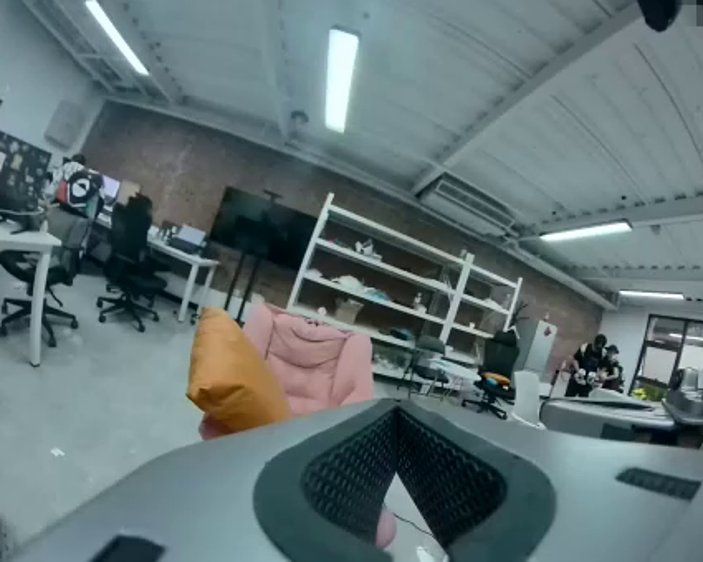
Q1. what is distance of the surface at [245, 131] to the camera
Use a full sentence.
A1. The picture puts the surface at [245, 131] at a depth of 3.27 metres.

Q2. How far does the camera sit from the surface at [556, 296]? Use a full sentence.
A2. The estimated depth of the surface at [556, 296] from the camera is 4.14 metres.

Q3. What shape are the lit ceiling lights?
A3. They are long, thin rectangles.

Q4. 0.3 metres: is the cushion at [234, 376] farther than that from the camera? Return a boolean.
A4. true

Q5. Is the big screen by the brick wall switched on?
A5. No, the big screen is dark.

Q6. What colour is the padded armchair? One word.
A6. Pink

